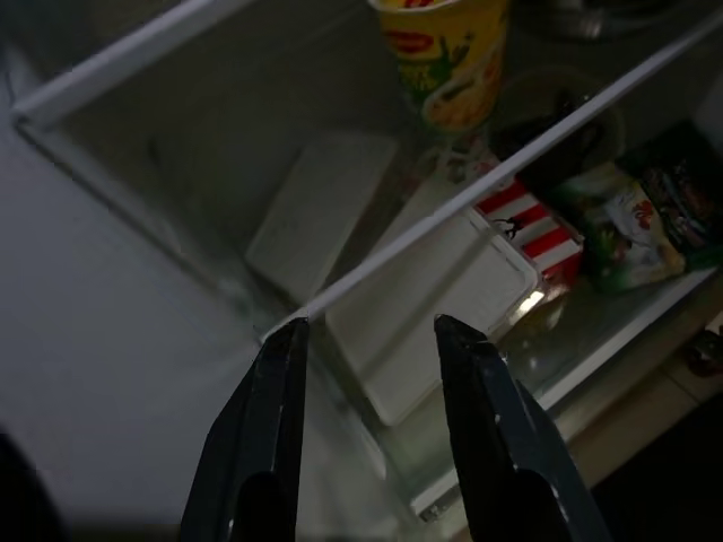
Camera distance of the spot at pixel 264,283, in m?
The z-distance from the camera to the spot at pixel 264,283 is 0.539 metres.
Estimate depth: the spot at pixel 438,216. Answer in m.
In this image, the depth of the spot at pixel 438,216 is roughly 0.314 metres.
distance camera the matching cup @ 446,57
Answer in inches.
From the viewpoint of this photo, the matching cup @ 446,57 is 10.3 inches away.
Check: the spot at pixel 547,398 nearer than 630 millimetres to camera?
Yep.
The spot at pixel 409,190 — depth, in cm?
In camera coordinates, the spot at pixel 409,190 has a depth of 47.8 centimetres.
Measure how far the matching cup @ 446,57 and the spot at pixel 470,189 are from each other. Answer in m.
The actual distance between the matching cup @ 446,57 and the spot at pixel 470,189 is close to 0.089 metres.
